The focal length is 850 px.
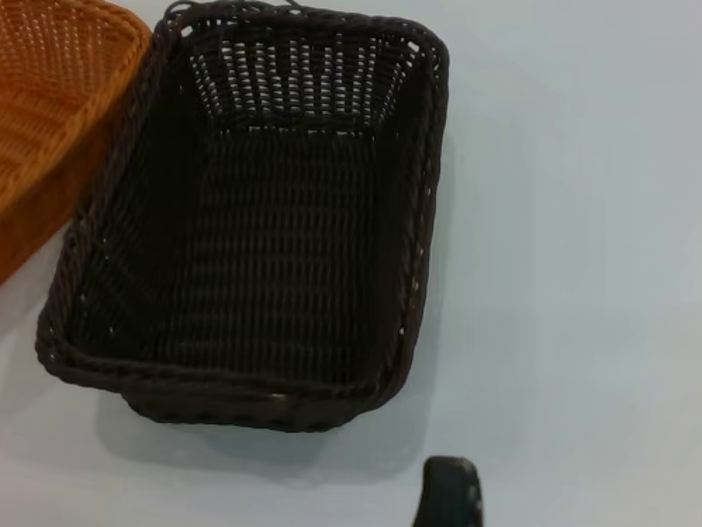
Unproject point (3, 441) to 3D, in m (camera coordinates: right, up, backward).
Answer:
(-0.209, -0.108, -0.521)

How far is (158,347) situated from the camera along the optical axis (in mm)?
547

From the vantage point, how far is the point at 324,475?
1.634 feet

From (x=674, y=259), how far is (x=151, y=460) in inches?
14.32

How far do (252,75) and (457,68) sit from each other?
0.169 meters

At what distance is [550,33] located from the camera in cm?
71.6

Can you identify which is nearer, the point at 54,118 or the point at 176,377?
the point at 176,377

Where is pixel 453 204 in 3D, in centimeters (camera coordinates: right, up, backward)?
(7.4, 4.2, -61.2)

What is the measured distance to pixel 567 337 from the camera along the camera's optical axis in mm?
544

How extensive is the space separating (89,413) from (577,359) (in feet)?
0.999

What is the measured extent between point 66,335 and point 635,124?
17.28 inches

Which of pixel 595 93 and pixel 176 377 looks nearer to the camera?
pixel 176 377

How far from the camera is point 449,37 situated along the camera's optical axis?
0.716 m

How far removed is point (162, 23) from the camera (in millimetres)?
608

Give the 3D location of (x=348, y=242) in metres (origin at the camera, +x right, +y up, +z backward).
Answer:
(-0.002, 0.015, -0.594)

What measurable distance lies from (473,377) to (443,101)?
0.586 feet

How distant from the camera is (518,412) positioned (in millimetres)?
515

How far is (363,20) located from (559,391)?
28.5 centimetres

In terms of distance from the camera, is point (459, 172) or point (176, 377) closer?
point (176, 377)

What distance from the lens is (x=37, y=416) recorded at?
0.530m

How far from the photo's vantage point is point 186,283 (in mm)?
577
